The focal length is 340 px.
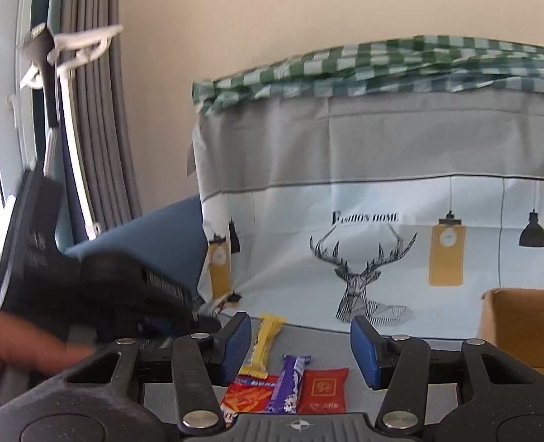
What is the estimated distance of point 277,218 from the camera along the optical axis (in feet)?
2.091

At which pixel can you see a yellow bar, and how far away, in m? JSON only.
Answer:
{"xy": [265, 346], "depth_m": 0.427}

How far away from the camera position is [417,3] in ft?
2.029

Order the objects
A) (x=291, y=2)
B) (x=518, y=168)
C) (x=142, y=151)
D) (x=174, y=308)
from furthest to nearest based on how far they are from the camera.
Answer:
(x=142, y=151), (x=291, y=2), (x=518, y=168), (x=174, y=308)

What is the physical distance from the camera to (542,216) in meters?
0.449

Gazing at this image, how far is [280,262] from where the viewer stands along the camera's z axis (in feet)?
2.013

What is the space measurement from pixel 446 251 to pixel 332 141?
0.282m

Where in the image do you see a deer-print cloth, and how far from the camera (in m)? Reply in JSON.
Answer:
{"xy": [395, 256], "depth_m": 0.540}

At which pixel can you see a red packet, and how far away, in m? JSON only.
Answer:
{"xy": [325, 391], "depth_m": 0.346}

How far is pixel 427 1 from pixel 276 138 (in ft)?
1.636

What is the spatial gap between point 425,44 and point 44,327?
0.805 meters

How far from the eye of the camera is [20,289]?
141 mm

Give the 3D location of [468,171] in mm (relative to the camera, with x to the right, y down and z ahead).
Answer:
(328, -88, 498)

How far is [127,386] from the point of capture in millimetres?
64

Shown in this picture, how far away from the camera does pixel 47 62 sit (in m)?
0.594

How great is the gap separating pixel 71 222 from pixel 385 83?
82.5cm

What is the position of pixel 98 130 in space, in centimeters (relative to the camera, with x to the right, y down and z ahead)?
(-51.8, -27.4, 89.1)

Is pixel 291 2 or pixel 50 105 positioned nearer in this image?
pixel 50 105

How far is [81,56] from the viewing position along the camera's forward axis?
62.9 cm

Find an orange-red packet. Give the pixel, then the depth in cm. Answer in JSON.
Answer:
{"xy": [250, 396], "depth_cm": 35.4}

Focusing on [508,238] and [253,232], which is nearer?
[508,238]
